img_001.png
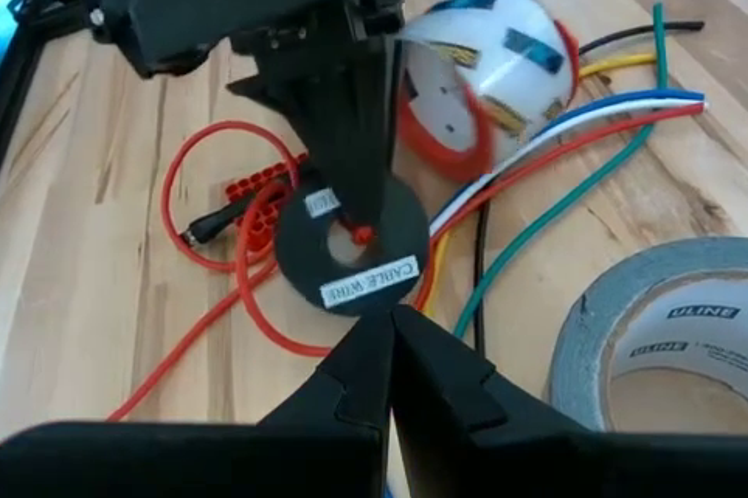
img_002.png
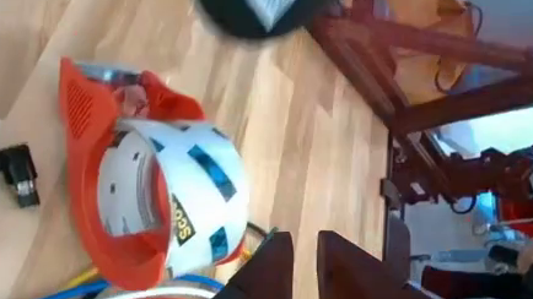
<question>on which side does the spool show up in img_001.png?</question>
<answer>Right</answer>
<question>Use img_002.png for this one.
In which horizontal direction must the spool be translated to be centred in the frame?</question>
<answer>Right</answer>
